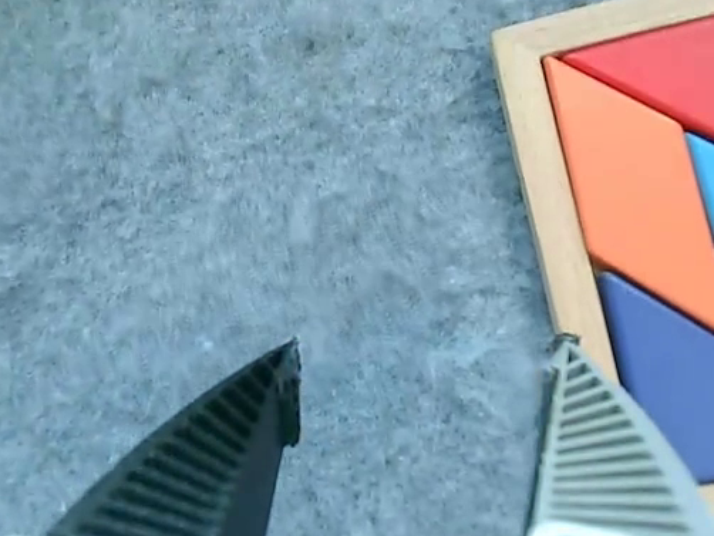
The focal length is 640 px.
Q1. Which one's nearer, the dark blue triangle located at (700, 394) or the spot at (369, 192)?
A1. dark blue triangle located at (700, 394)

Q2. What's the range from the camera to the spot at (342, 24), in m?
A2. 0.171

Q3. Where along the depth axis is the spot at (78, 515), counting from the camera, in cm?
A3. 8.2

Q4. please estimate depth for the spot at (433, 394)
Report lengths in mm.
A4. 153

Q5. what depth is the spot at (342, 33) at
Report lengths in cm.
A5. 17.0

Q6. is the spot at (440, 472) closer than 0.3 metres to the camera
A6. yep

